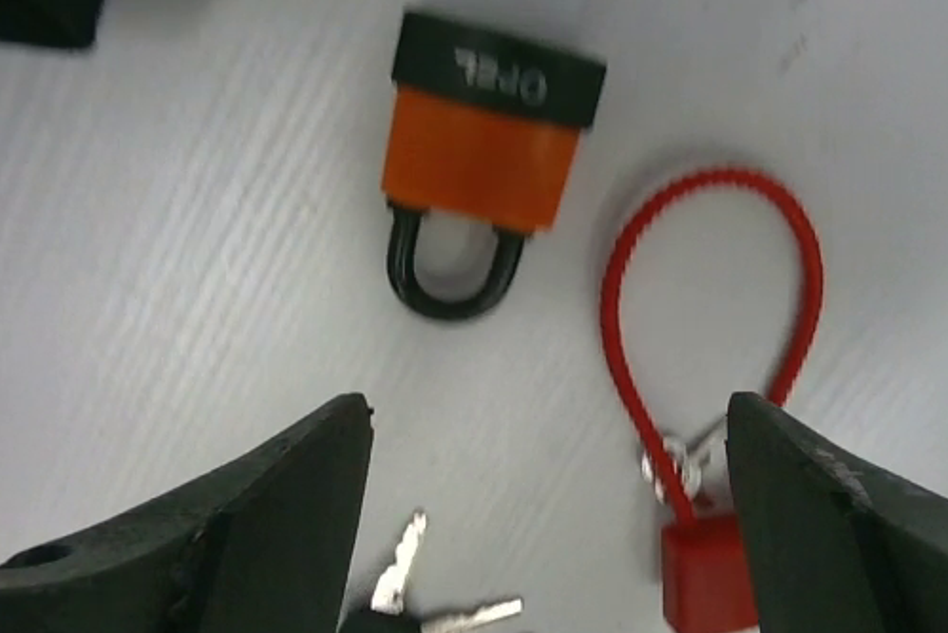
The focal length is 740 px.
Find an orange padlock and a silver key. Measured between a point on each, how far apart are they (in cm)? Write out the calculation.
Orange padlock: at (492, 111), depth ≈ 16.3 cm
Silver key: at (390, 586), depth ≈ 21.9 cm
Difference across the image ≈ 13.0 cm
Depth difference = 21.9 − 16.3 = 5.6 cm
Distance = √(difference across the image² + depth difference²) = √(13.0² + 5.6²) = 14.2 cm
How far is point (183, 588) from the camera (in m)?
0.075
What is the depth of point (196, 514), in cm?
8.8
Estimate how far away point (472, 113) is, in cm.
16.3
